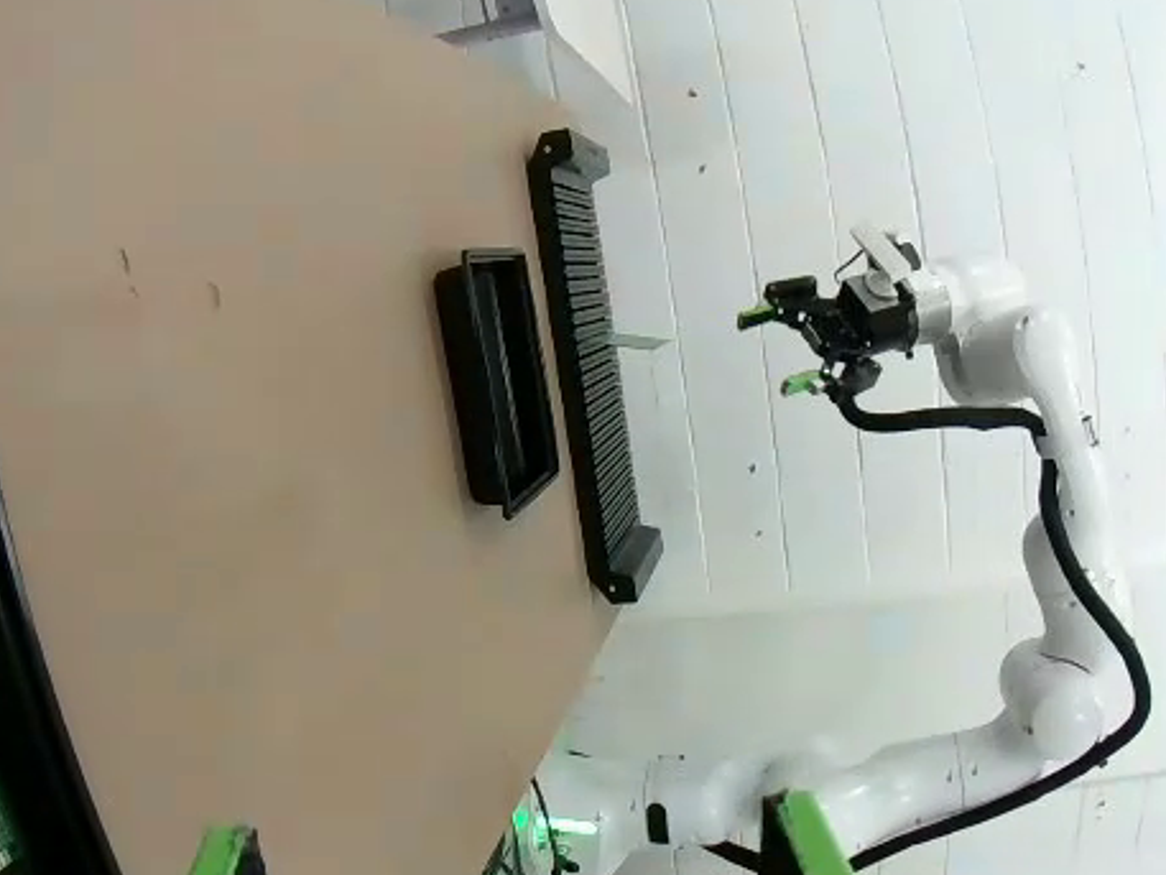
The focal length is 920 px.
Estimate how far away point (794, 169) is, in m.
1.87
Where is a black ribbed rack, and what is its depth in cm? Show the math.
Position in the image: (570, 161)
Edge pixels: (562, 130), (628, 600)
Size in the image = sqrt((628 - 562)^2 + (600 - 130)^2) = 475 px
True size: about 47.8 cm
Depth = focal length * true size / size in the image = 920 * 47.8 / 475 = 92.6 cm
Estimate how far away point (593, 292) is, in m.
0.96
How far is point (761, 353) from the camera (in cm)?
200.6
